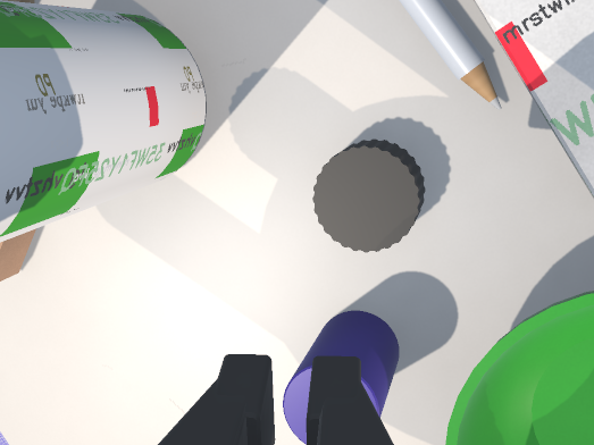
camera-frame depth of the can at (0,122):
13.3 cm
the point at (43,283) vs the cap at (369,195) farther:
The point at (43,283)
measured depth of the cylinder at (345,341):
20.6 cm
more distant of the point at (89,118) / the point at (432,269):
The point at (432,269)
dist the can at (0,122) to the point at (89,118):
2.9 cm
